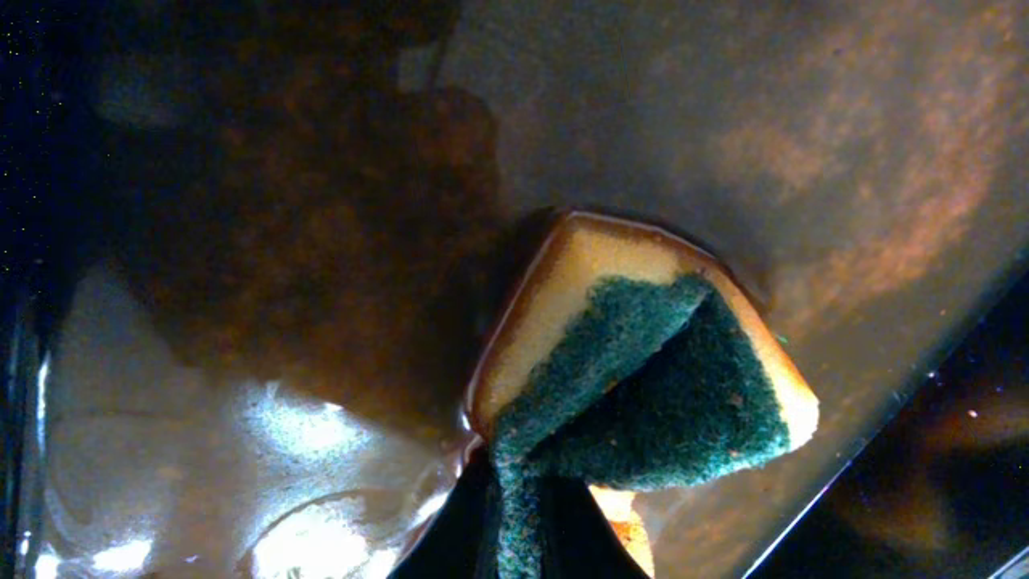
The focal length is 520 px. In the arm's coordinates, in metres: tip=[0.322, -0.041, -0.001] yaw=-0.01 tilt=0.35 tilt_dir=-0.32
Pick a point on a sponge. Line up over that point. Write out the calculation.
Sponge: at (640, 394)
Spot straight below the gripper: (500, 442)
Offset right in the image ≈ 0.022 m
Offset up in the image ≈ 0.016 m
Image right, in the arm's axes = (cos(yaw), sin(yaw)) = (cos(-0.01), sin(-0.01)) = (1.000, -0.010)
Image up, in the arm's axes = (-sin(yaw), cos(yaw)) = (0.010, 1.000)
Move = offset right × image right + offset up × image up = 0.022 × (1.000, -0.010) + 0.016 × (0.010, 1.000) = (0.022, 0.016) m
Target = tip + move = (0.322, -0.041) + (0.022, 0.016) = (0.344, -0.025) m
Length of the move = √(0.022² + 0.016²) = 0.027 m
Lined up before moving (within 0.02 m)? 0.027 ≥ 0.02, so no
